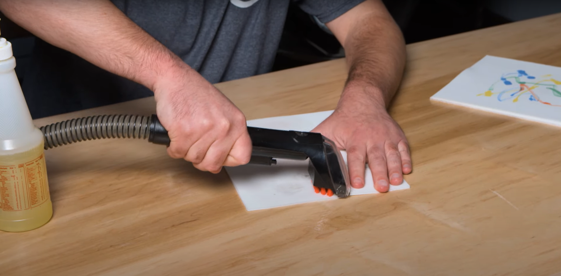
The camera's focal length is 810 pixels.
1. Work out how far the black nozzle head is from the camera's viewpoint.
4.0ft
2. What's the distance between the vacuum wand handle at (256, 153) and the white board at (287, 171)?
0.3ft
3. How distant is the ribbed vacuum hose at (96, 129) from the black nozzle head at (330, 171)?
1.1ft
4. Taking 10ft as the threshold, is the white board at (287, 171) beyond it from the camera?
nope
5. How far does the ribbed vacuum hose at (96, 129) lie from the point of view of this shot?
3.7ft
